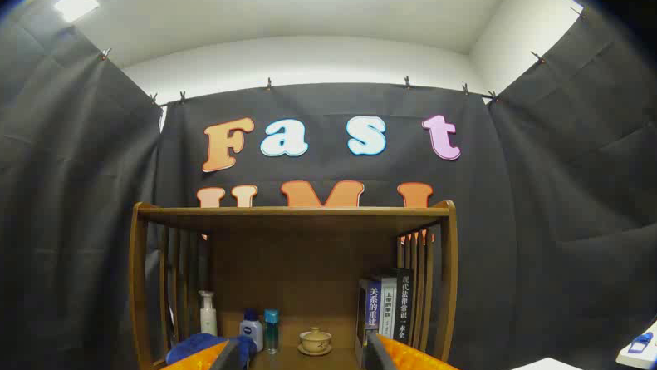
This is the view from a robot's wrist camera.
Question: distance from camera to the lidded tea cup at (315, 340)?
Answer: The camera is separated from the lidded tea cup at (315, 340) by 56.3 cm.

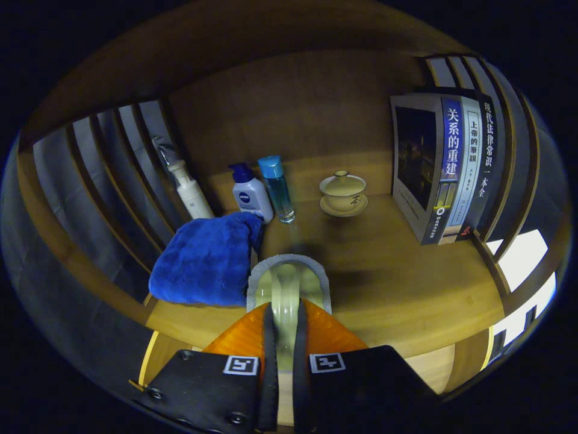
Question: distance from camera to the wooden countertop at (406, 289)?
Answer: The camera is separated from the wooden countertop at (406, 289) by 18.6 cm.

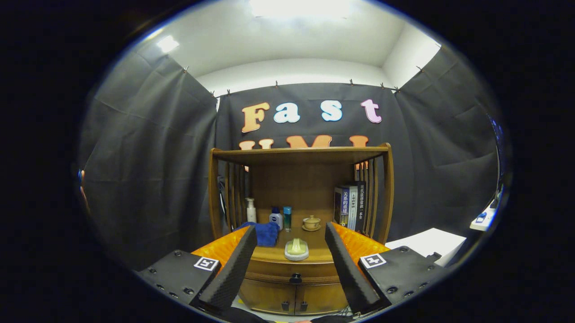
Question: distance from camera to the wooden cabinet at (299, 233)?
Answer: The camera is separated from the wooden cabinet at (299, 233) by 60.5 cm.

